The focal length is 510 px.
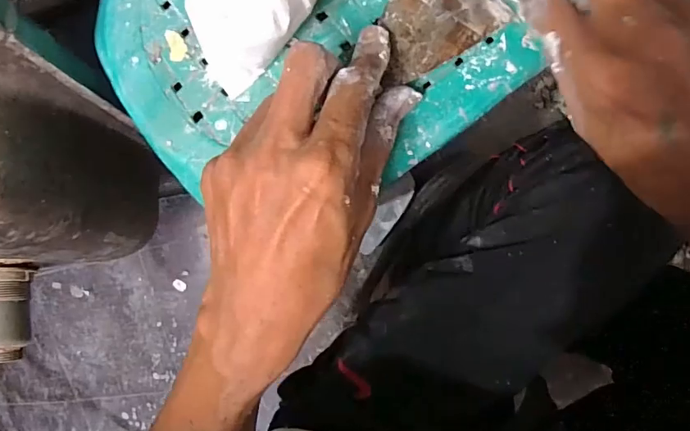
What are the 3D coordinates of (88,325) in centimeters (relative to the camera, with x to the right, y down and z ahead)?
(-46.4, 19.5, 80.7)

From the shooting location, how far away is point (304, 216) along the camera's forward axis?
222 mm

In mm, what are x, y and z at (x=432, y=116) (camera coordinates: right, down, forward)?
(49, -57, 284)

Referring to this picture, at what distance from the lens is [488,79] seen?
0.910 feet

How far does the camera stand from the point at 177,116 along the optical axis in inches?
11.47

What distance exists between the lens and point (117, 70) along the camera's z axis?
0.938 feet

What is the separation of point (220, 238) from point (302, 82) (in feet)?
0.279

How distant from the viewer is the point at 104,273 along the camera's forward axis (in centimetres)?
80.1

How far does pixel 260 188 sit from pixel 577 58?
0.476ft

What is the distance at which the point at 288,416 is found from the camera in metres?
0.466

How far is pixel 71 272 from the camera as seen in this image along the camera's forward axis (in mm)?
798

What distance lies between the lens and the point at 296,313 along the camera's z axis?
9.57 inches

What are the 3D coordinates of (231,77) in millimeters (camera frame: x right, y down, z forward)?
(-67, -79, 281)

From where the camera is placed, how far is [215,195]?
0.794ft
